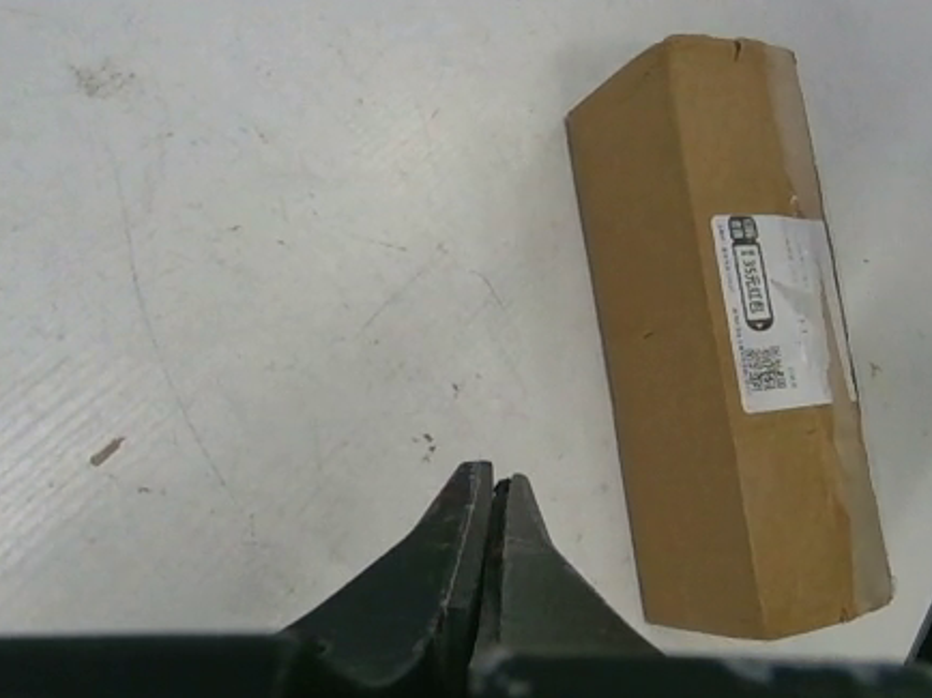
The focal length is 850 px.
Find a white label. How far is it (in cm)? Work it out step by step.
Position in the image: (772, 256)
Edges: (767, 215), (799, 406)
Span in pixels = √((799 - 767)² + (406 - 215)²) = 194 px
Actual span ≈ 7.5 cm
Distance from the camera = focal length · actual span / span in pixels = 850 · 7.5 / 194 = 32.9 cm
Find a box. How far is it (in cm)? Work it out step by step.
Position in the image: (756, 535)
Edges: (667, 40), (775, 636)
Span in pixels = √((775 - 667)² + (636 - 40)²) = 606 px
Actual span ≈ 22.6 cm
Distance from the camera = focal length · actual span / span in pixels = 850 · 22.6 / 606 = 31.7 cm
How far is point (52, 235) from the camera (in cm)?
27.8
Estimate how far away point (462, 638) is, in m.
0.078
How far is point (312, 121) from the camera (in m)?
0.327
